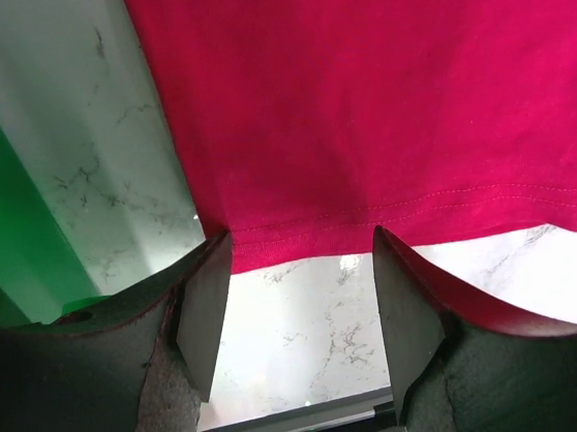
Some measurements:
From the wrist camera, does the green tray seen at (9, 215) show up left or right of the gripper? left
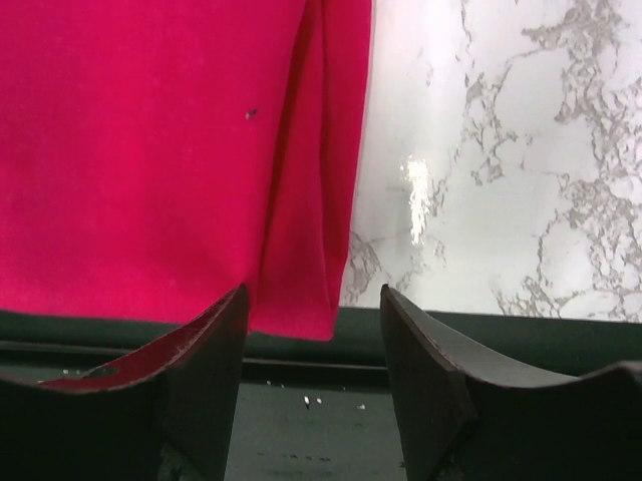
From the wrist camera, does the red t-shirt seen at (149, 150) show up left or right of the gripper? left
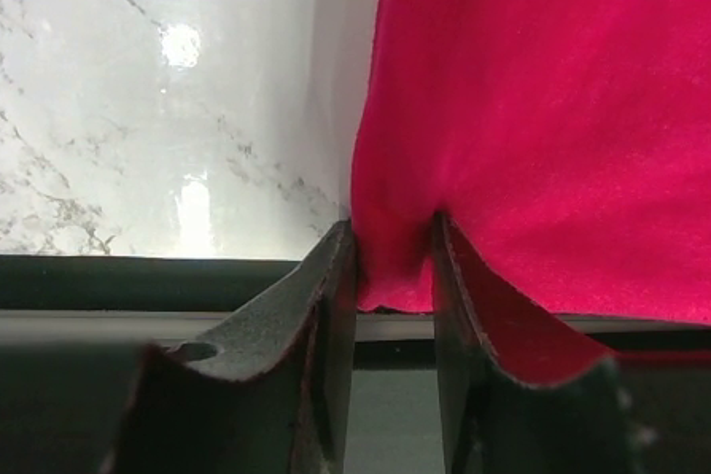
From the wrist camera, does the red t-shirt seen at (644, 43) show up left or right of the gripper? right
